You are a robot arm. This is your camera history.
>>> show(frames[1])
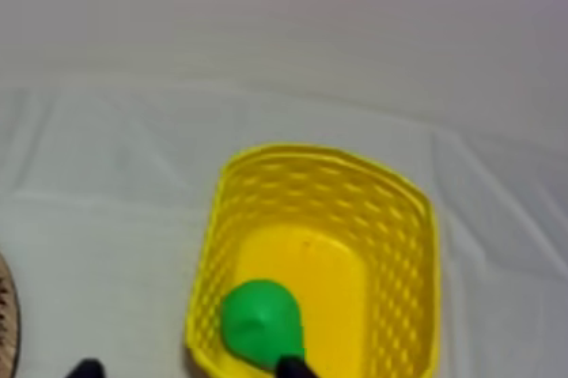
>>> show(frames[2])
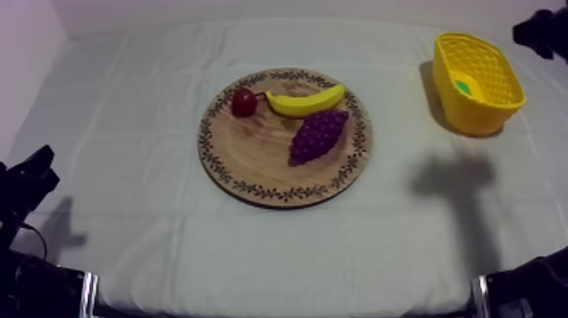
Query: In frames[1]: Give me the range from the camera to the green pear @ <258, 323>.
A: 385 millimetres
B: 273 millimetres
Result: A
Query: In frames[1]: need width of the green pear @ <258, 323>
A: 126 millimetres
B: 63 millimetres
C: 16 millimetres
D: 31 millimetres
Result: B
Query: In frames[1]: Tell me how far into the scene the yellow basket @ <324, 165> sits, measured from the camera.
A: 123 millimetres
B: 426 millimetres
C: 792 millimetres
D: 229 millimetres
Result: B
